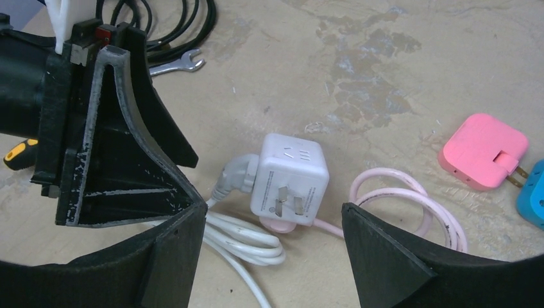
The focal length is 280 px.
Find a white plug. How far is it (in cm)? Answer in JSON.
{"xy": [291, 179], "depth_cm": 21.8}
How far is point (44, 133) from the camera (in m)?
0.14
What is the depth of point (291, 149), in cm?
23.3
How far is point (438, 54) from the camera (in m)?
0.32
